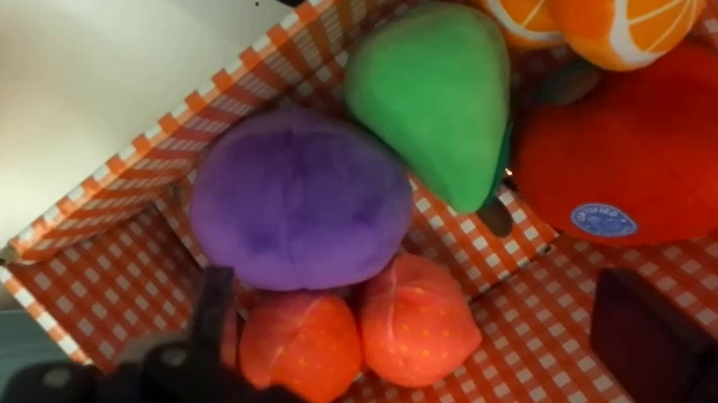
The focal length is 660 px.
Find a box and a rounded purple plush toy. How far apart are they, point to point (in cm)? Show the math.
Box: pixel (101, 264), depth: about 25.4 cm
Rounded purple plush toy: pixel (302, 195), depth: about 24.0 cm
Offset in the image plane: about 8.1 cm
Depth offset = 25.4 - 24.0 = 1.4 cm
Straight-line distance = sqrt(offset in the image plane^2 + depth offset^2) = sqrt(8.1^2 + 1.4^2) = 8.2 cm
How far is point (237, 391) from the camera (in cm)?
10.0
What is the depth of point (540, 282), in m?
0.296
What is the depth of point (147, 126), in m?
0.304
